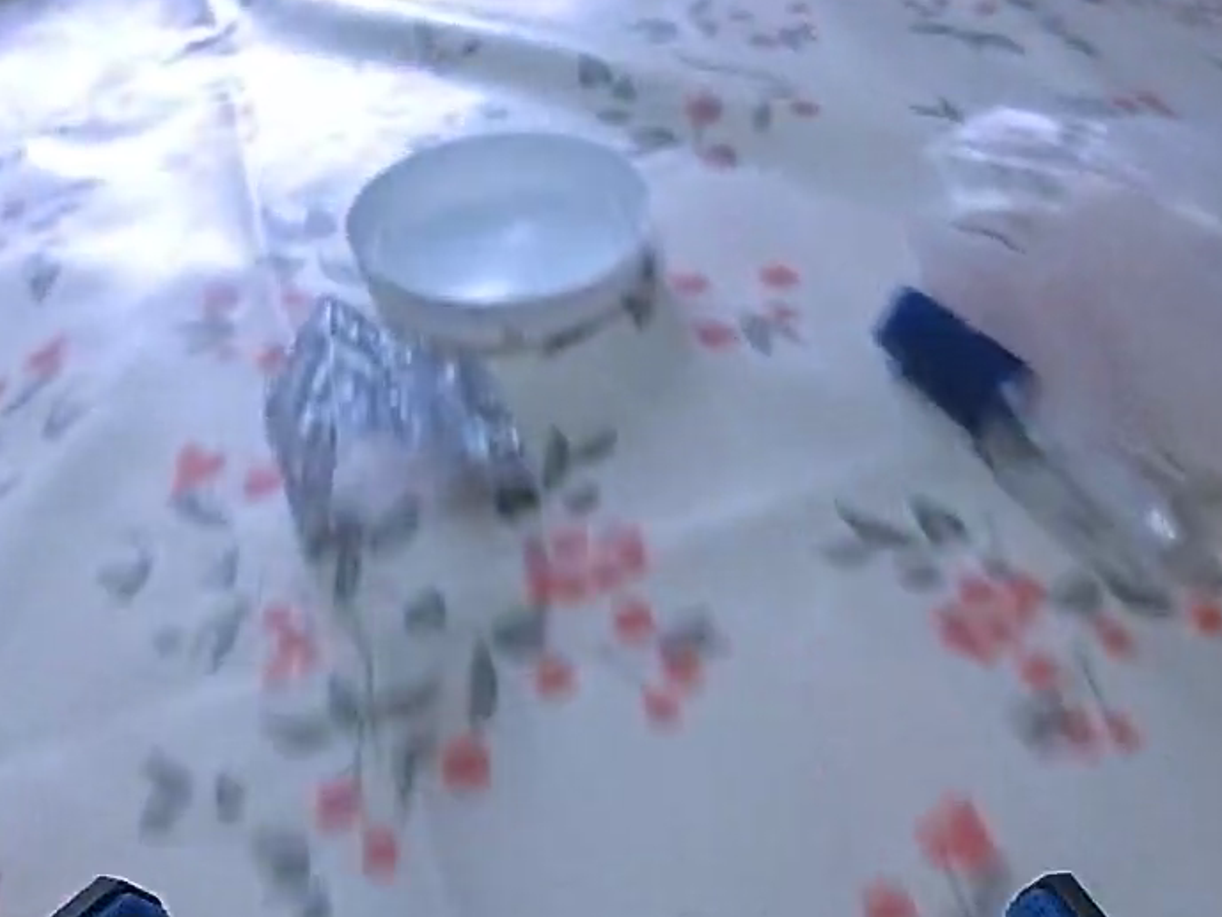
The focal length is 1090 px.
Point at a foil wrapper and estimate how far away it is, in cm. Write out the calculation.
Position in the image: (366, 398)
Edges: (268, 437), (495, 383)
Span in the image = sqrt((495 - 268)^2 + (437 - 383)^2) = 233 px
True span: about 6.2 cm
Depth = focal length * true span / span in the image = 1090 * 6.2 / 233 = 29.0 cm
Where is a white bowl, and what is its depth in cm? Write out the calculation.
Position in the image: (513, 238)
Edges: (353, 256), (650, 230)
Span in the image = sqrt((650 - 353)^2 + (256 - 230)^2) = 298 px
True span: about 8.7 cm
Depth = focal length * true span / span in the image = 1090 * 8.7 / 298 = 31.8 cm
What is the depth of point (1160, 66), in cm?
38.1
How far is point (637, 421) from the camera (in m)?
0.27
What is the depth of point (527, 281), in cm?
30.7
